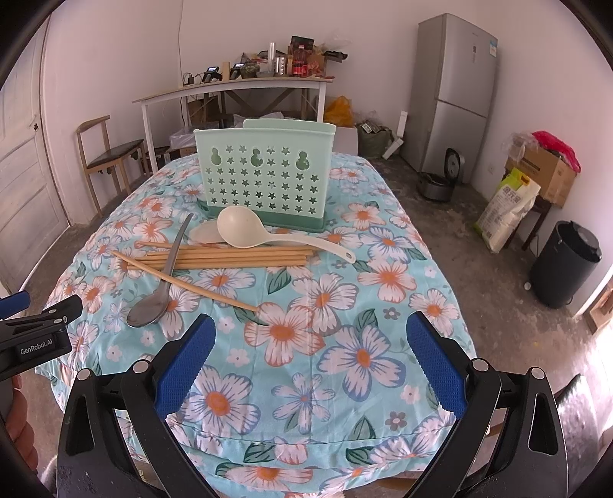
Camera-to-point <369, 297> range? Spell it out. Answer: nine inches
Camera-to-point <387, 112> range? Spell it out. Answer: seventy-eight inches
Camera-to-point <278, 416> range? Spell it out. Answer: six inches
Camera-to-point <467, 151> range? Spell it out. Answer: sixty-five inches
Camera-to-point <197, 426> range? Spell it out. Answer: five inches
Camera-to-point <395, 415> range? Spell it out. Answer: six inches
Along the viewing direction, how far away is point <279, 242>? Spell it out. Answer: twelve inches
